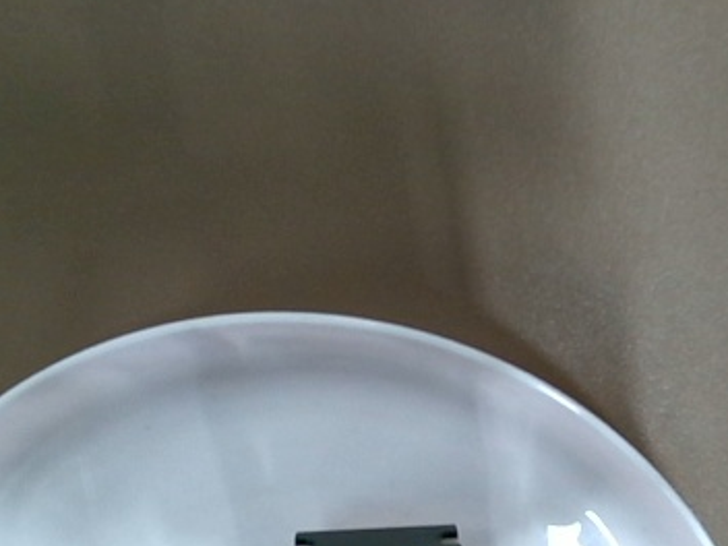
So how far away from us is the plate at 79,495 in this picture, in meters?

0.160 meters

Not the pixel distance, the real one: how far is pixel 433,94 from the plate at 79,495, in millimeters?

104 millimeters

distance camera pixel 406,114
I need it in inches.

6.0 inches

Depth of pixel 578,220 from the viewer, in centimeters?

15.1 centimeters

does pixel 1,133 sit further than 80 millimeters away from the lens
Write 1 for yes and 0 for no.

1

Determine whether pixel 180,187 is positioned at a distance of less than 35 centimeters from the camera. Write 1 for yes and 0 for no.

1

